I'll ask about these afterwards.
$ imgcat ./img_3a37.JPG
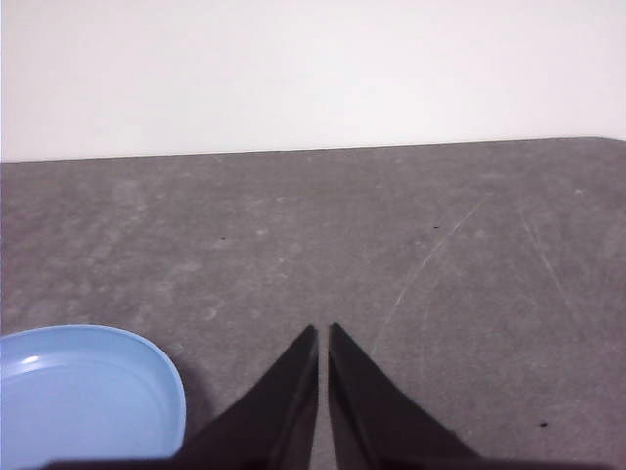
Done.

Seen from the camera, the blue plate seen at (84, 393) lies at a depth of two hundred eighty-seven millimetres.
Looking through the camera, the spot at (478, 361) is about three hundred six millimetres away.
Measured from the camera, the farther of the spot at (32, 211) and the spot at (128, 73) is the spot at (128, 73).
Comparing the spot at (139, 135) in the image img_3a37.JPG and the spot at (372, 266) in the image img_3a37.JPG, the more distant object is the spot at (139, 135) in the image img_3a37.JPG.
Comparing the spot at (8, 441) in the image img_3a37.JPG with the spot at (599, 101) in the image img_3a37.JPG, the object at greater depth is the spot at (599, 101) in the image img_3a37.JPG.
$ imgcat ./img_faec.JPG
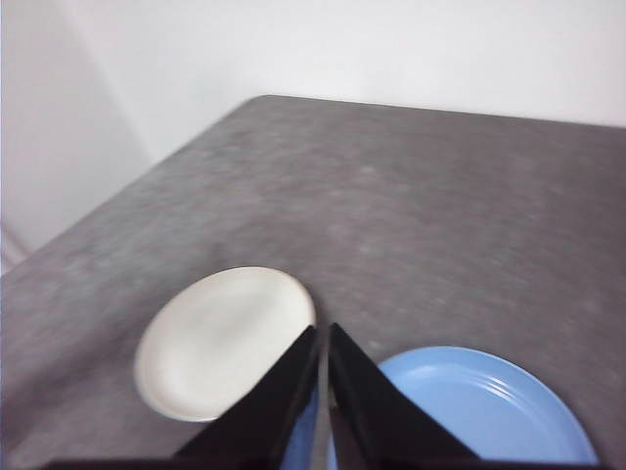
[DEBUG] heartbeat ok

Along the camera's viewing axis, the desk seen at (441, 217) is five hundred eighty-seven millimetres out.
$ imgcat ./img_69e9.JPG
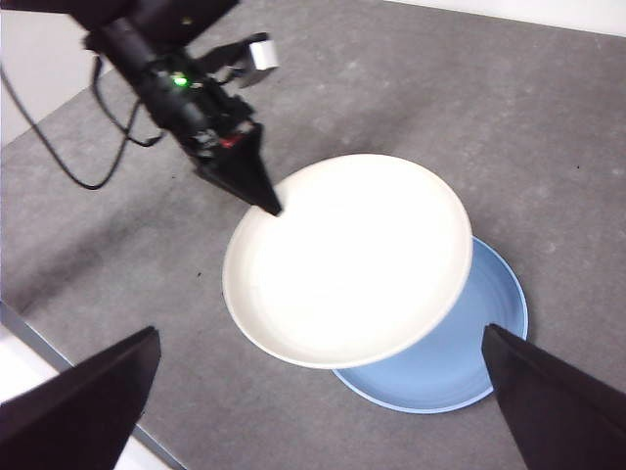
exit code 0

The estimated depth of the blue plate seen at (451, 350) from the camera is four hundred twelve millimetres.
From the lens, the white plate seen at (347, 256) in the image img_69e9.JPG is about three hundred sixty-three millimetres away.
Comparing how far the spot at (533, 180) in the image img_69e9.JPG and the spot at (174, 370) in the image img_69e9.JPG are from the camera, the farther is the spot at (533, 180) in the image img_69e9.JPG.
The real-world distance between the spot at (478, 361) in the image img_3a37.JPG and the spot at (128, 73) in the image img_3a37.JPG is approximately six hundred twenty-five millimetres.
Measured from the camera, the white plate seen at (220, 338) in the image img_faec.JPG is five hundred twelve millimetres away.
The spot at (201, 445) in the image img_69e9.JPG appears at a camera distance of three hundred ninety-eight millimetres.
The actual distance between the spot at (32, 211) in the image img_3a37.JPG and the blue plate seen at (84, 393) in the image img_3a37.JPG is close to three hundred forty-six millimetres.
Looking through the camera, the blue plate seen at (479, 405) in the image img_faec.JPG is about three hundred ninety-three millimetres away.
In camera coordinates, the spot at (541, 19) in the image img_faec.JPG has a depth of six hundred sixteen millimetres.
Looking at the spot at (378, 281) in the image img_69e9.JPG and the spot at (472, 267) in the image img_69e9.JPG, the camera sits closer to the spot at (378, 281) in the image img_69e9.JPG.
